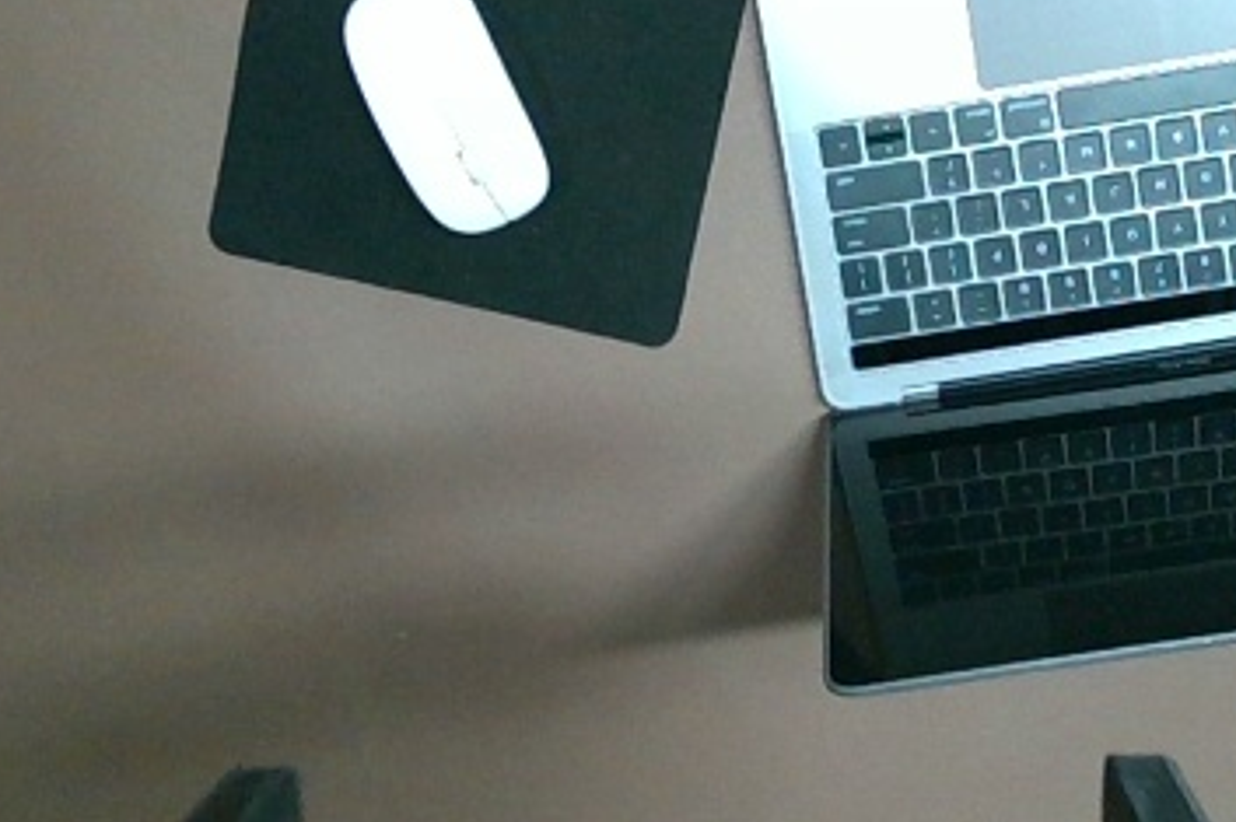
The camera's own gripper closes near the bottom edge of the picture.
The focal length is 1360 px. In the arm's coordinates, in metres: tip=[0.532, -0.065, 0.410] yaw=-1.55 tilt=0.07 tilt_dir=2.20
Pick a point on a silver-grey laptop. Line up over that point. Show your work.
Silver-grey laptop: at (1129, 106)
Going straight down, the gripper lands at: (827, 304)
Offset right in the picture ~ 0.125 m
Offset up in the picture ~ 0.079 m
Picture right, in the arm's axes = (cos(yaw), sin(yaw)) = (cos(-1.55), sin(-1.55)) = (0.021, -1.000)
Picture up, in the arm's axes = (-sin(yaw), cos(yaw)) = (1.000, 0.021)
Move = offset right * picture right + offset up * picture up = 0.125 * (0.021, -1.000) + 0.079 * (1.000, 0.021) = (0.082, -0.123) m
Target = tip + move = (0.532, -0.065) + (0.082, -0.123) = (0.614, -0.188) m
Length of the move = sqrt(0.082**2 + (-0.123)**2) = 0.148 m
Already lined up (within 0.02 m)? 0.148 >= 0.02, so no
